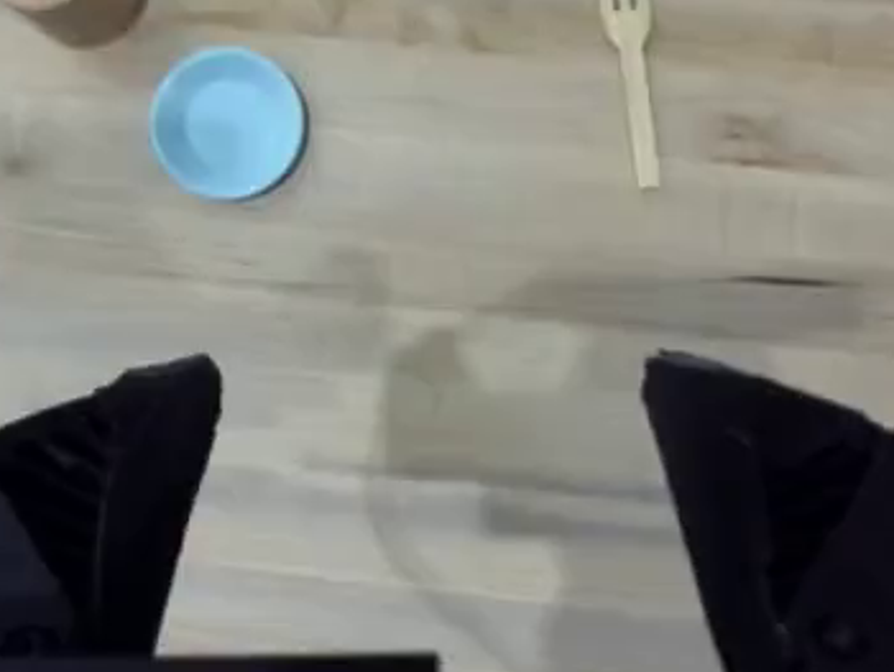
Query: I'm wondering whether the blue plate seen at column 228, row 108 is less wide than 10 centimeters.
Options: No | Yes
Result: Yes
